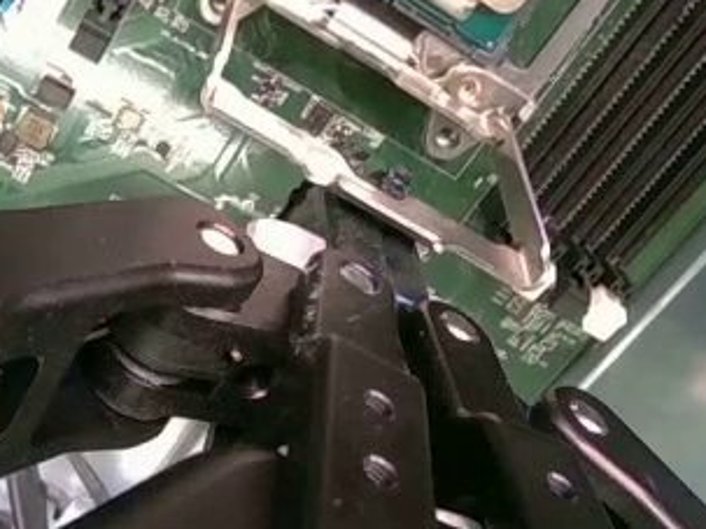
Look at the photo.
**If you measured straight from the surface at (26, 224) to the surface at (29, 59) with a ruler, what would you get, in m?**
0.11 metres.

**Is the surface at (217, 492) less than 0.18 metres from the camera? Yes or no?**
Yes.

**how far away is the surface at (26, 224) from the camera in this shot
Report lengths in m.**
0.09 metres.

**From where this photo was taken, how far away is the surface at (450, 75), in m?**
0.19 metres.

